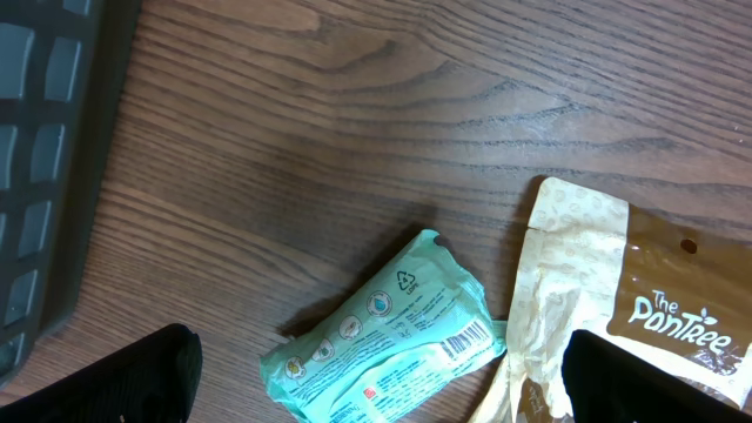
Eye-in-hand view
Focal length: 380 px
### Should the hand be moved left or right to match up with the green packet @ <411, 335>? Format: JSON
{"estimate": "right"}

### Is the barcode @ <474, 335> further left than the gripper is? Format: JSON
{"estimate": false}

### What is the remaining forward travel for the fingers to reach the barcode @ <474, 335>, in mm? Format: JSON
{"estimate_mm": 77}

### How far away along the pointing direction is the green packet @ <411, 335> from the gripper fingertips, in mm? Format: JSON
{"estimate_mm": 76}

